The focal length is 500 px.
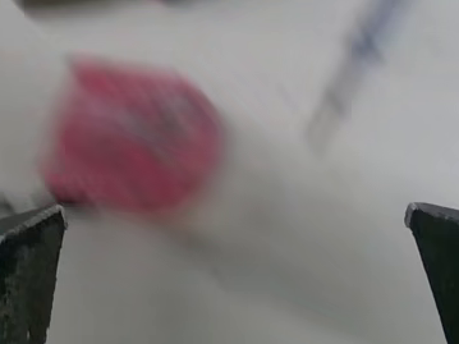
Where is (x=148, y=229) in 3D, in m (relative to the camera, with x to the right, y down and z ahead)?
(-0.027, 0.019, 0.168)

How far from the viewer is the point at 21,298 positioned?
74 millimetres

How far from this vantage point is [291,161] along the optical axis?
7.63 inches

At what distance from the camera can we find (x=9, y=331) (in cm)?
6.9

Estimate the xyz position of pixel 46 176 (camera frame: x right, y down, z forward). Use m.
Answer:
(-0.061, 0.001, 0.164)

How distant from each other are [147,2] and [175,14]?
16 mm

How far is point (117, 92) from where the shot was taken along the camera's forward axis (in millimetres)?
192

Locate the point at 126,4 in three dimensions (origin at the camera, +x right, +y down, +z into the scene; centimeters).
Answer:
(-4.9, -7.9, 23.8)

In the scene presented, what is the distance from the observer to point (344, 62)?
9.05 inches

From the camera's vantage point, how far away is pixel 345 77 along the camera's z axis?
0.735 ft

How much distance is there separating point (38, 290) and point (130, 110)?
0.371 feet

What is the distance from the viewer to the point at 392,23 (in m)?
0.251

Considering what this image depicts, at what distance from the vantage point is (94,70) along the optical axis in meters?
0.193

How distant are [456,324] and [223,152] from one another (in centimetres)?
11.8

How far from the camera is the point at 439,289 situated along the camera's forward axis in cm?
9.5

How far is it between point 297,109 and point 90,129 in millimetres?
84
